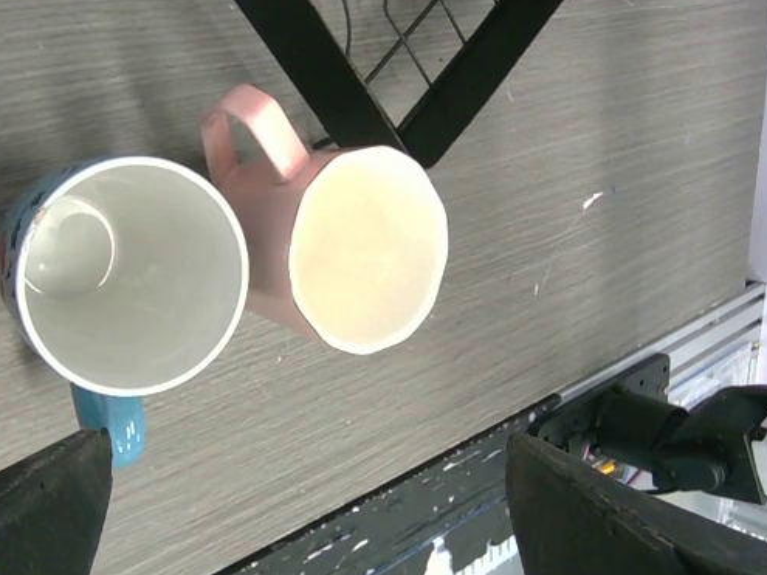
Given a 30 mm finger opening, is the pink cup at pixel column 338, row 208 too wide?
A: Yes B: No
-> A
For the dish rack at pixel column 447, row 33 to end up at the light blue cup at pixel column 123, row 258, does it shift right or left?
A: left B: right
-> A
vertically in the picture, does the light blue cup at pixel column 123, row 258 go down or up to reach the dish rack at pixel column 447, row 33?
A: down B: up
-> B
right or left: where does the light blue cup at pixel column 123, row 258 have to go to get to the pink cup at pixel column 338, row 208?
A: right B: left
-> A
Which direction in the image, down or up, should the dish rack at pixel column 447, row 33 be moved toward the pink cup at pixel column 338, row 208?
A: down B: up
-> A
